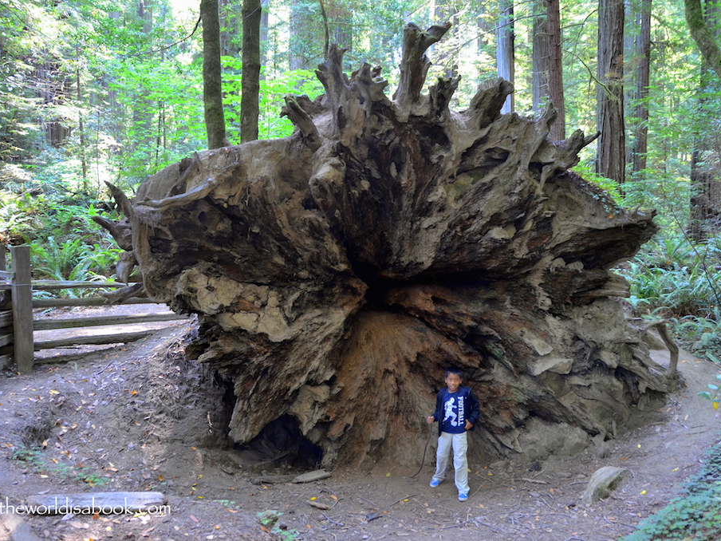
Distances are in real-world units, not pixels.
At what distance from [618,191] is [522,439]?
638 centimetres

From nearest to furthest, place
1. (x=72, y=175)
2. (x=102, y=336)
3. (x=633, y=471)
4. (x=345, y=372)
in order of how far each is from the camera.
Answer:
1. (x=633, y=471)
2. (x=345, y=372)
3. (x=102, y=336)
4. (x=72, y=175)

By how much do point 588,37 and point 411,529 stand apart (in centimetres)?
1994

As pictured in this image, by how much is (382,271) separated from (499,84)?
2448mm

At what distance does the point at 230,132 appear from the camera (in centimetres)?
1237

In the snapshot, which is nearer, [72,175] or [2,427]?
[2,427]

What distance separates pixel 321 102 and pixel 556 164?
2.86m

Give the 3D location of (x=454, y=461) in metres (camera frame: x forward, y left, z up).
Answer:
(4.85, -0.97, -1.96)

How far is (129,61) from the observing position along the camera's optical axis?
482 inches

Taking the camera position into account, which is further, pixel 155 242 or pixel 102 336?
pixel 102 336

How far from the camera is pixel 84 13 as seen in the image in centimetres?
1357

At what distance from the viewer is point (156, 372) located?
6.42m

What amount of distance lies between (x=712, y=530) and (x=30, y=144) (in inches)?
781

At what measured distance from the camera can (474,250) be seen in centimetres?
517

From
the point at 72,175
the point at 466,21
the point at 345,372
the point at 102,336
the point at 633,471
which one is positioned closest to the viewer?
the point at 633,471

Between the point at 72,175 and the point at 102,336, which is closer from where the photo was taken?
the point at 102,336

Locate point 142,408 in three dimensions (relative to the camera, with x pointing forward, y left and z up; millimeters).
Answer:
(5837, 2644, -1670)

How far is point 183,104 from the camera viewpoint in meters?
12.4

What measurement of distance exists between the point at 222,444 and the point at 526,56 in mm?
16790

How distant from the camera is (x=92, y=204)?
14017 millimetres

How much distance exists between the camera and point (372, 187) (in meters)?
5.08

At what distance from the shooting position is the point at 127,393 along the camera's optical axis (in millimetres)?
6063

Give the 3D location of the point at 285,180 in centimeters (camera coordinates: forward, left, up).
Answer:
(506, 80, 95)
